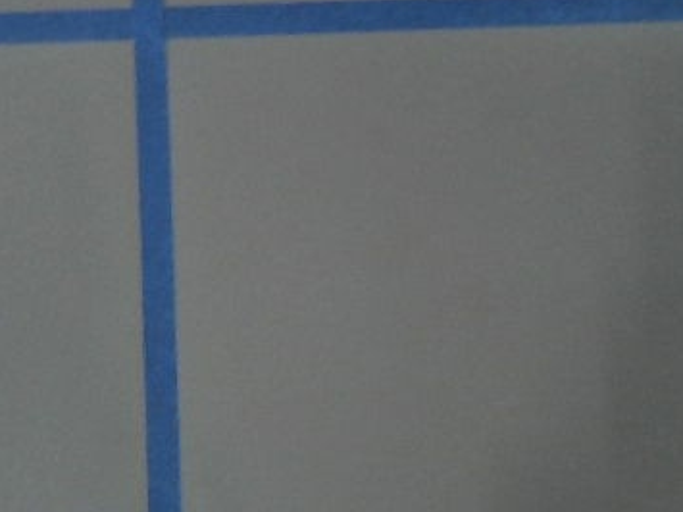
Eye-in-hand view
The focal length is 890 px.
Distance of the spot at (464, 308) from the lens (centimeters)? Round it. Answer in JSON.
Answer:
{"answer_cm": 27}
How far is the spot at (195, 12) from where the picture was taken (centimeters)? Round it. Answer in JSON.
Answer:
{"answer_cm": 27}
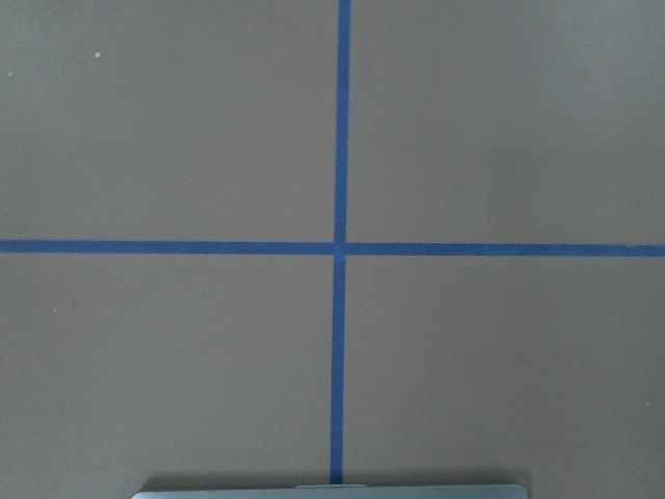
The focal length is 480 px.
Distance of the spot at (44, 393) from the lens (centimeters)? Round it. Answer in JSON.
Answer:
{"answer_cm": 38}
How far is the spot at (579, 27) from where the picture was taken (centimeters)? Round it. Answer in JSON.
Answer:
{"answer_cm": 40}
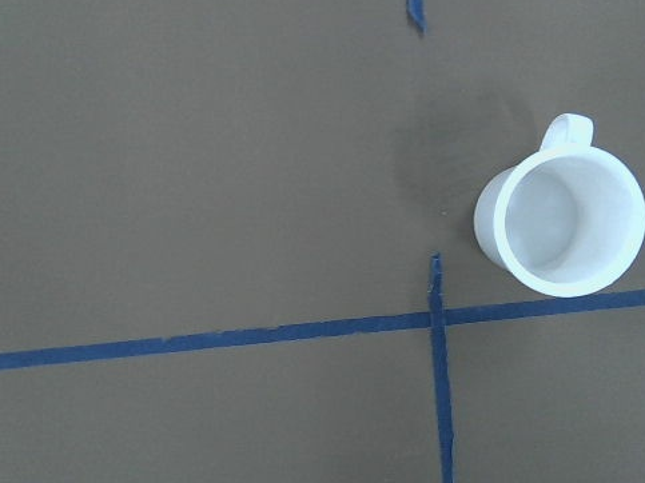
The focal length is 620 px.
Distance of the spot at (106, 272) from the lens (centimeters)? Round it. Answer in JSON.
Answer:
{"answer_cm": 38}
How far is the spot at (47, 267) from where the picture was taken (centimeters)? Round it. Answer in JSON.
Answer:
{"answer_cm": 38}
